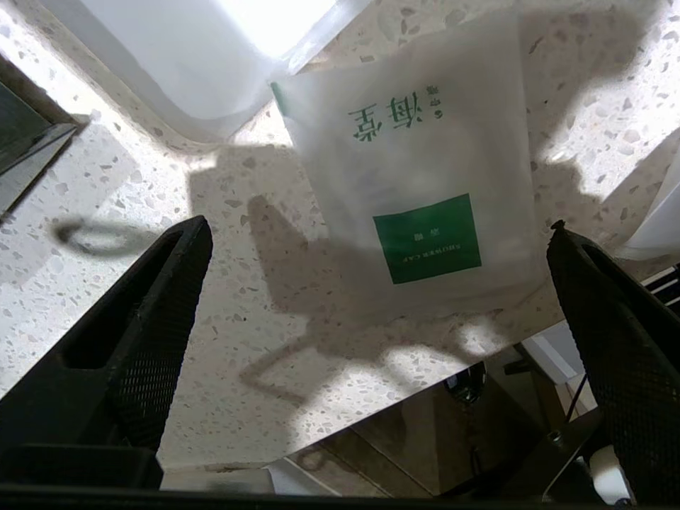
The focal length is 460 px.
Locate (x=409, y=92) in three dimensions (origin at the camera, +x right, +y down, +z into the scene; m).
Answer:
(0.019, -0.043, 0.123)

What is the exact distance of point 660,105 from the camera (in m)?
0.130

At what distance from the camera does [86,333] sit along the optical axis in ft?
0.291

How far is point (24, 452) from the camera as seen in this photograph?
6.5 centimetres

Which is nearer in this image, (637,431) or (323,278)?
(637,431)

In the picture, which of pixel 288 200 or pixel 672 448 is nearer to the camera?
pixel 672 448

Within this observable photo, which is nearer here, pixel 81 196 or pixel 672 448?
pixel 672 448

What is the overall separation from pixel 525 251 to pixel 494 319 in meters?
0.038

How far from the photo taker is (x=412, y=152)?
12.9 centimetres

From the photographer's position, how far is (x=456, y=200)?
136 mm

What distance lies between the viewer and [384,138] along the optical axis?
0.127 meters

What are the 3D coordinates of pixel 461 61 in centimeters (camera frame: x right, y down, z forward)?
(3.1, -5.0, 11.8)

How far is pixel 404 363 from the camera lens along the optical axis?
194 millimetres

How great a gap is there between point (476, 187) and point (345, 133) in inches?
1.63

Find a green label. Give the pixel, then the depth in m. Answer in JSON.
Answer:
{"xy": [428, 240], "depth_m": 0.144}

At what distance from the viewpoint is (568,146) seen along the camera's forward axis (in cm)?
13.9

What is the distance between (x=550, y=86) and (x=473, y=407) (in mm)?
317

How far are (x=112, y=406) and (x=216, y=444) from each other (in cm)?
17.7
